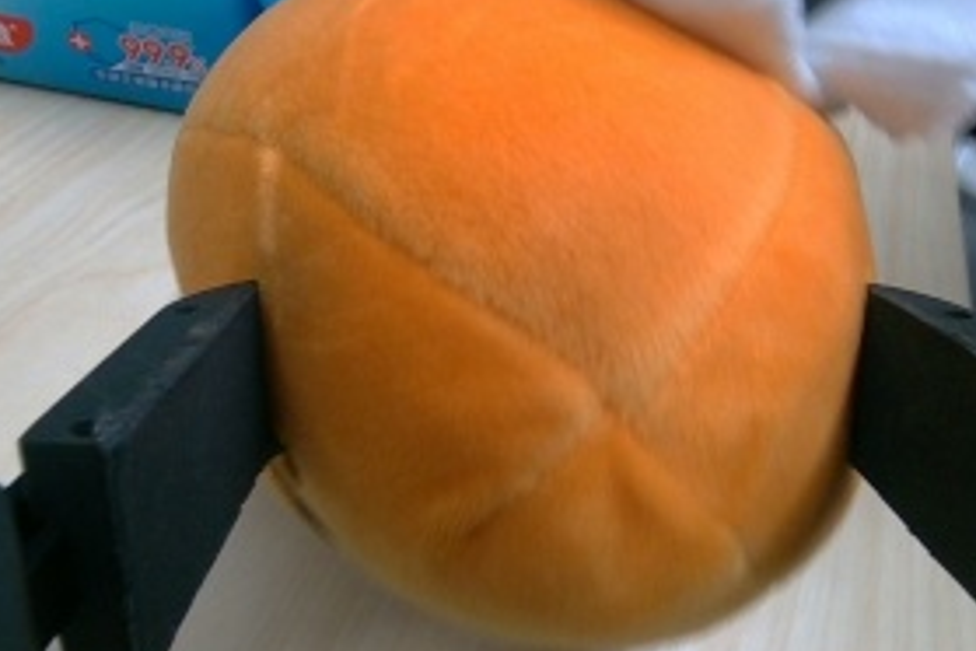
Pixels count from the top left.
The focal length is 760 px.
Ignore everything else; how wide is the plush orange @ column 529, row 204? Roughly is fine.
Answer: 9cm
